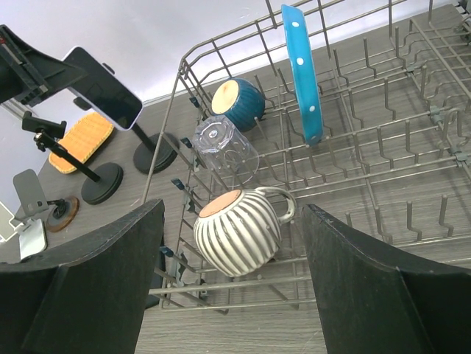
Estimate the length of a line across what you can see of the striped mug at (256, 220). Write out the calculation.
True span: about 13.1 cm
Opposite edges: (203, 256), (292, 196)
Apparent span = sqrt((292 - 203)^2 + (256 - 196)^2) = 107 px
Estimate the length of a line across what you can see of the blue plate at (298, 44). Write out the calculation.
True span: about 2.6 cm
Opposite edges: (293, 75), (314, 71)
Apparent span = sqrt((314 - 293)^2 + (75 - 71)^2) = 21 px
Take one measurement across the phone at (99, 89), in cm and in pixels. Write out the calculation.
True span: about 7.0 cm
Opposite edges: (88, 103), (113, 74)
Apparent span = sqrt((113 - 88)^2 + (103 - 74)^2) = 38 px
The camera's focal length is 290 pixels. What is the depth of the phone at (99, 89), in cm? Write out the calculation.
Depth = focal length * true span / apparent span = 290 * 7.0 / 38 = 53.4 cm
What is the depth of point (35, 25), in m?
0.688
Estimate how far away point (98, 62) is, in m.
0.502
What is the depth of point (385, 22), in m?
0.594
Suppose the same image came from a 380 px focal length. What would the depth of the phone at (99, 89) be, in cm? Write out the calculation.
Depth = focal length * true span / apparent span = 380 * 7.0 / 38 = 70.0 cm
